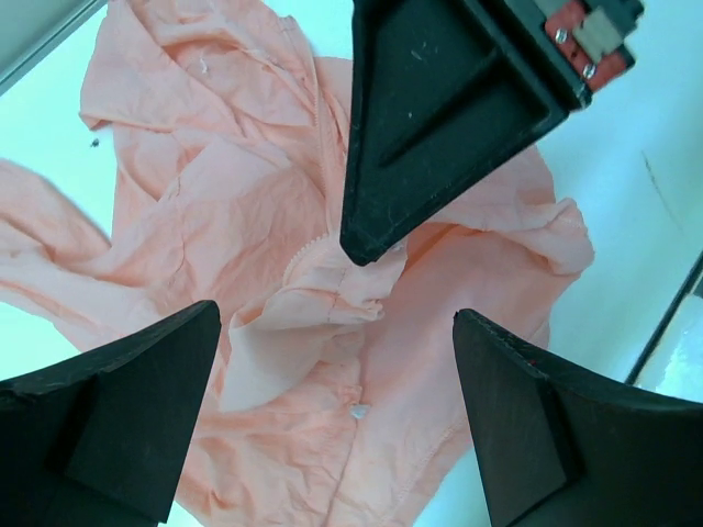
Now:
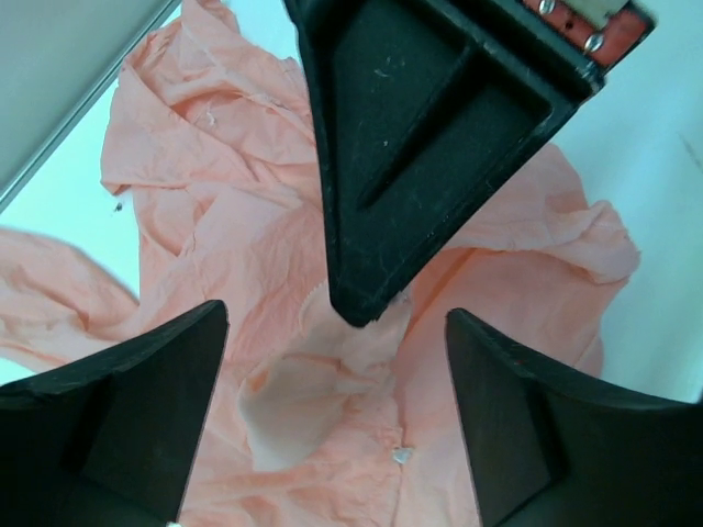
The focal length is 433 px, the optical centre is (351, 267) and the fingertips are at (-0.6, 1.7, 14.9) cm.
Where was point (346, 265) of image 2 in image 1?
[359, 212]
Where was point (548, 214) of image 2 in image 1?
[519, 203]
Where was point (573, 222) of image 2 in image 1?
[541, 212]
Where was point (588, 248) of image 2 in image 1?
[551, 238]
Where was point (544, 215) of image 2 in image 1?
[515, 204]
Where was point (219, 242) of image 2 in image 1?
[204, 190]
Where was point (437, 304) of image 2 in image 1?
[411, 273]
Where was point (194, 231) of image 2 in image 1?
[180, 176]
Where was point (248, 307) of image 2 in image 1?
[227, 258]
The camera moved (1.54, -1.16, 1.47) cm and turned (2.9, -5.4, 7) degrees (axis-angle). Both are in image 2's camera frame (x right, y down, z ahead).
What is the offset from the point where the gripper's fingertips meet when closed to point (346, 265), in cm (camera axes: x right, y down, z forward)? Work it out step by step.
Same point in image 1: (359, 212)
Lens distortion: small
Corrected for the turn = (359, 212) rotated by (-2.9, 5.4, -7) degrees = (394, 231)
Shift in x = 394 − 346 = 48 px
Pixels from centre = 394 − 351 = 43 px
Depth = (focal length × move right − pixels from centre × move ahead) / shift = (433 × 1.54 − 43 × 1.47) / 48 = (666.82 − 63.21) / 48 = 603.61 / 48 = 12.6 cm
Right of the camera = (x − centre x) × depth / focal length = (346 − 351) × 12.6 / 433 = -0.1 cm
Down from the camera = (y − centre y) × depth / focal length = (265 − 267) × 12.6 / 433 = -0.1 cm
From the fingertips = (right, down, depth) − fingertips = (-0.1, -0.1, 12.6) − (-0.6, 1.7, 14.9) = (0.5, -1.8, -2.3) cm
Would closing now pinch that exact spot? no
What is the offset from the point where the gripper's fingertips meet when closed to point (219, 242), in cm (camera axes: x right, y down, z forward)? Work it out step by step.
Same point in image 1: (204, 190)
Lens distortion: small
Corrected for the turn = (204, 190) rotated by (-2.9, 5.4, -7) degrees = (242, 230)
Shift in x = 242 − 219 = 23 px
Pixels from centre = 242 − 351 = -109 px
Depth = (focal length × move right − pixels from centre × move ahead) / shift = (433 × 1.54 − (-109) × 1.47) / 23 = (666.82 − (-160.23)) / 23 = 827.05 / 23 = 36.0 cm
Right of the camera = (x − centre x) × depth / focal length = (219 − 351) × 36.0 / 433 = -11.0 cm
Down from the camera = (y − centre y) × depth / focal length = (242 − 267) × 36.0 / 433 = -2.1 cm
From the fingertips = (right, down, depth) − fingertips = (-11.0, -2.1, 36.0) − (-0.6, 1.7, 14.9) = (-10.4, -3.8, 21.1) cm
Would closing now pinch that exact spot? no
